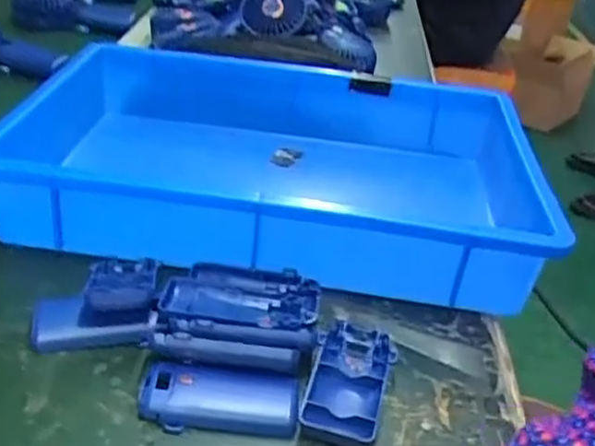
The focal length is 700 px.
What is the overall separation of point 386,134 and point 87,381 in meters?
0.424

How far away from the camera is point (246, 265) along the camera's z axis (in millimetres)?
513

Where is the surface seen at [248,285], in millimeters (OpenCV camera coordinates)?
(-35, 44, 502)

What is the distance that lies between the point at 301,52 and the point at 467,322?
387 mm

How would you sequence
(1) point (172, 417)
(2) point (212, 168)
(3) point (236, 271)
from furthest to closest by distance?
1. (2) point (212, 168)
2. (3) point (236, 271)
3. (1) point (172, 417)

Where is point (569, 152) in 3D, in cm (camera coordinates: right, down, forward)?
(100.6, -26.1, 264.2)

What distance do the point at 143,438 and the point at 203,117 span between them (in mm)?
413

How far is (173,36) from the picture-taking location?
959 millimetres

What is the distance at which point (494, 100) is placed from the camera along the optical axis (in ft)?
2.348

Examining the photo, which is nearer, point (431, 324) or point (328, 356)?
point (328, 356)

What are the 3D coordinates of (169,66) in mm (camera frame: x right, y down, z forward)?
(-131, -160, 716)

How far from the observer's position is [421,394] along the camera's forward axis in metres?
0.453

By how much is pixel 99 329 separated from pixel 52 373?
0.041m

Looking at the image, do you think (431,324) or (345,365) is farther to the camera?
(431,324)

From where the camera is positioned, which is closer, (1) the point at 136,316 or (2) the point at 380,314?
(1) the point at 136,316

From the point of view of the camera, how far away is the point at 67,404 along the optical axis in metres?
0.413

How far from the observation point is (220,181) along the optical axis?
73.0cm

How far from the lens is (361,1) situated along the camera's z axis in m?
1.114

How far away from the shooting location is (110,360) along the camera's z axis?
0.446 m

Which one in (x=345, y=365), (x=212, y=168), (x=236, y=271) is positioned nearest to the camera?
(x=345, y=365)

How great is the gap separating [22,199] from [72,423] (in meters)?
0.174

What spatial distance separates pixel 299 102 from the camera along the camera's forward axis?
735mm

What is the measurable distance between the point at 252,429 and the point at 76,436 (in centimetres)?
10.0
